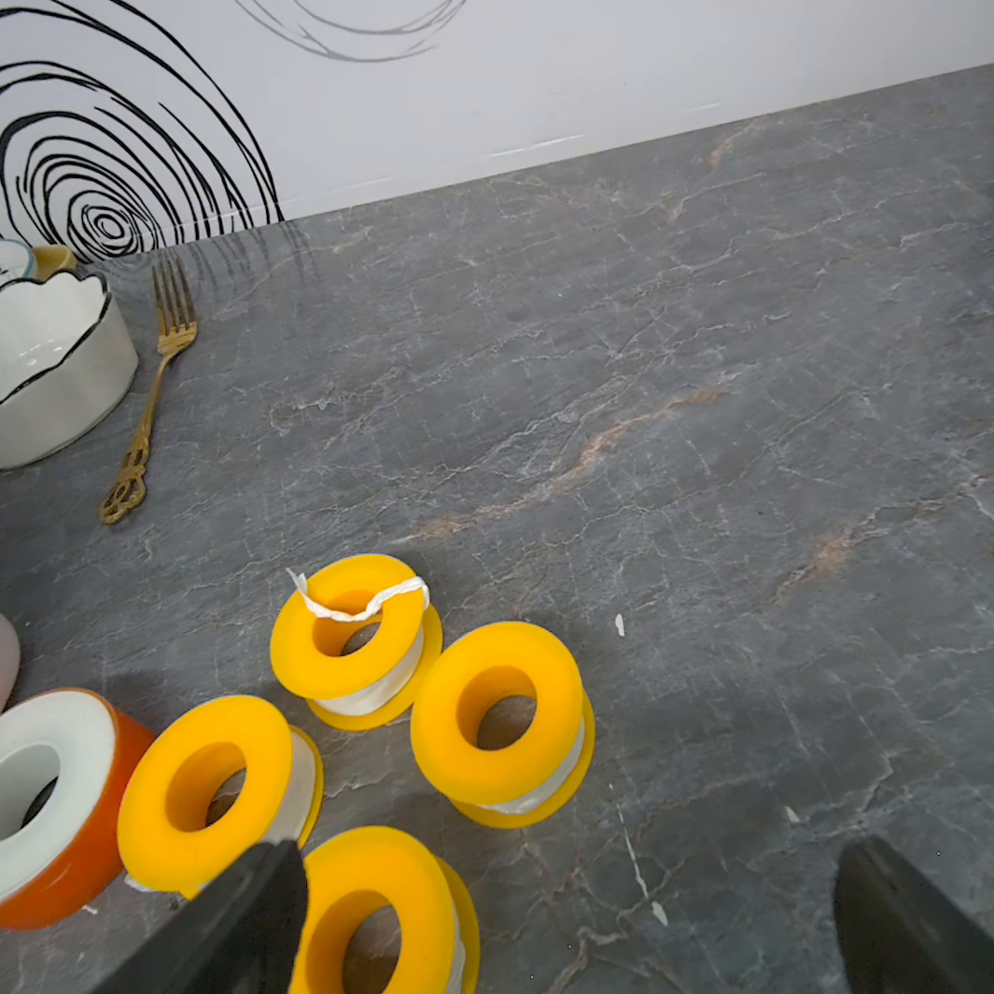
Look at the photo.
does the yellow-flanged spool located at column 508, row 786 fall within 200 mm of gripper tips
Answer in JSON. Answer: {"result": true}
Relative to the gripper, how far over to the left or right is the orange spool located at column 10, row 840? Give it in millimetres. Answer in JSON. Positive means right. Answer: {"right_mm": -183}
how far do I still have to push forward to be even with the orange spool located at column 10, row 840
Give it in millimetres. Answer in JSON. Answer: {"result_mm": 74}
